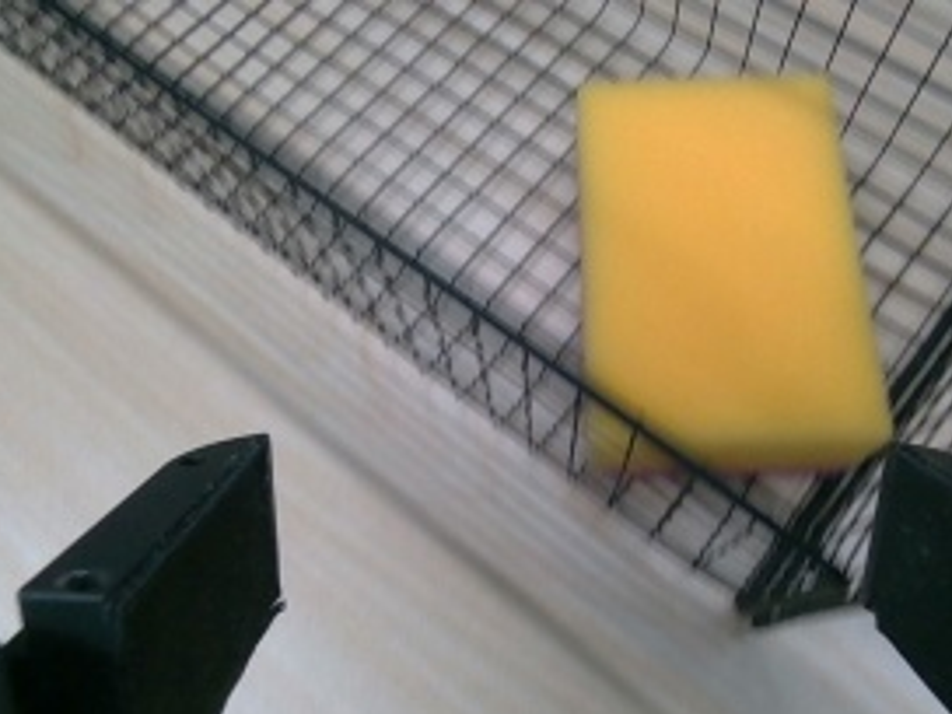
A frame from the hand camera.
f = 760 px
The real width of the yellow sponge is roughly 6.9 cm.
